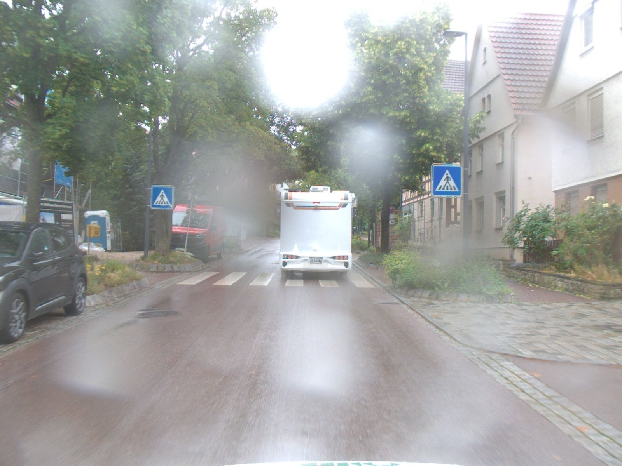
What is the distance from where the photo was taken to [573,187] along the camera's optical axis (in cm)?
2000

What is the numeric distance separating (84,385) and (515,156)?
21.5 meters

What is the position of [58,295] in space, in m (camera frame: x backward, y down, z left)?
(-10.05, 0.95, 4.01)

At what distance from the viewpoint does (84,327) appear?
9.90 meters

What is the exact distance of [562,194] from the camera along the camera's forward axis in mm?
20697

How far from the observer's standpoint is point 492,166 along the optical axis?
2706 centimetres

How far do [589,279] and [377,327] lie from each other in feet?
23.7

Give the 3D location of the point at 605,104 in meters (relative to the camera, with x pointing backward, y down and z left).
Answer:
(-17.96, -3.53, -8.48)

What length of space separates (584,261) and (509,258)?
25.5ft

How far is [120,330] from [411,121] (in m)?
17.4

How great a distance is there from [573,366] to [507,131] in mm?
19590

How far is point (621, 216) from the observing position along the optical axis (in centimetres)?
1446

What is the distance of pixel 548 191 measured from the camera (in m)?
24.3

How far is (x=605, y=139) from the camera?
17.9 metres

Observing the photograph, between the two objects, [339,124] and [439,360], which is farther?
[339,124]

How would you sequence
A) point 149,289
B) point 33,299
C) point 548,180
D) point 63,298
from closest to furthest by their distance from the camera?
point 33,299 → point 63,298 → point 149,289 → point 548,180

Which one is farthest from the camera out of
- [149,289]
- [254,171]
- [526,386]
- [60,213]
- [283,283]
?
[254,171]

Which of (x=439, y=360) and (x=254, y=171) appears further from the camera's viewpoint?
(x=254, y=171)

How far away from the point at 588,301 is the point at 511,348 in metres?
6.64

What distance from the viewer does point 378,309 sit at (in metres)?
12.5

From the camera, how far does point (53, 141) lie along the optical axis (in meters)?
11.2

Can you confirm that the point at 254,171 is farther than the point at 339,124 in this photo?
Yes

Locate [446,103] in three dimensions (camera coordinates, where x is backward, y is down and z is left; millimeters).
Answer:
(-24172, -4763, -5216)
